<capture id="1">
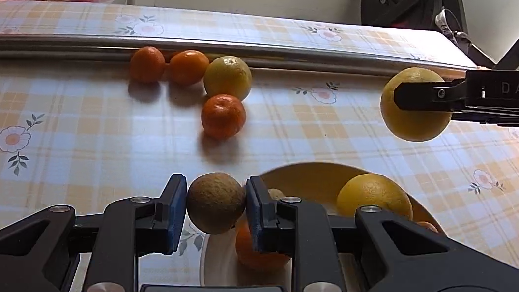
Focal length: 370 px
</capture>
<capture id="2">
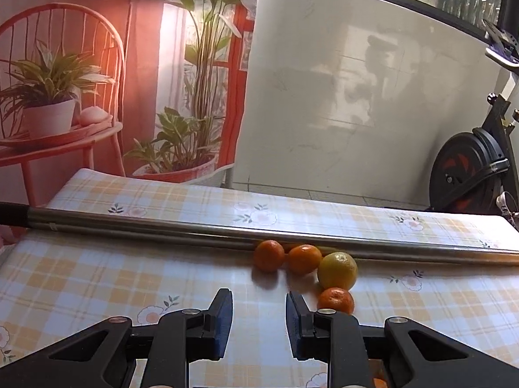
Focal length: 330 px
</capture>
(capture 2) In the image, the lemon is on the right.
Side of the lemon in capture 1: right.
